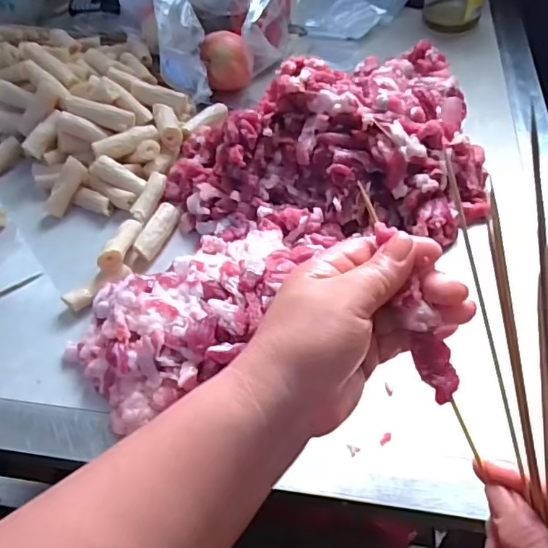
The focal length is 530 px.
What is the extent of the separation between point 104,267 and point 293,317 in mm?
251

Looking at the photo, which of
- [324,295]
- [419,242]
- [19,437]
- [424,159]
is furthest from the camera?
[424,159]

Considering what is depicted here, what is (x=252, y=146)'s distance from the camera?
477 millimetres

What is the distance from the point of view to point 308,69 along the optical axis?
485 mm

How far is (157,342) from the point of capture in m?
0.38

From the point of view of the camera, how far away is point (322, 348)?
250mm

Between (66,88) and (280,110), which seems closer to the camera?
(280,110)

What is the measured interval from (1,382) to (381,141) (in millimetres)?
377

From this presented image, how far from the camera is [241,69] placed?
618 millimetres

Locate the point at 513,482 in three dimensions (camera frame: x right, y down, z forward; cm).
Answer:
(12.3, 10.7, 27.0)

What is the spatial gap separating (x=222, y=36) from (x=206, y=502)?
550 mm

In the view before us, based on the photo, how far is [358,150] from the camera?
477 mm

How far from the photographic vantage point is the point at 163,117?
1.862 ft

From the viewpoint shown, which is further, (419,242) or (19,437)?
(19,437)

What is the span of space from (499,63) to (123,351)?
1.872 feet

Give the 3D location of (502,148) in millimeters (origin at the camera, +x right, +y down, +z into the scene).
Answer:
(239, -131, 550)

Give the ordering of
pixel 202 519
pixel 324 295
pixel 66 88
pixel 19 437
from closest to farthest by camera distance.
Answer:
pixel 202 519
pixel 324 295
pixel 19 437
pixel 66 88

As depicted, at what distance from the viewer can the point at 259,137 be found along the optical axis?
0.48 meters

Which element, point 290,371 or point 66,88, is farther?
point 66,88

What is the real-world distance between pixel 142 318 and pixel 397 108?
0.954 feet

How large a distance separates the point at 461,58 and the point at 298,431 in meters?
0.61

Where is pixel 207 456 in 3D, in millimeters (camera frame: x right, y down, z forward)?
(-29, 81, 233)

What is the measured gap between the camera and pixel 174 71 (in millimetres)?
593
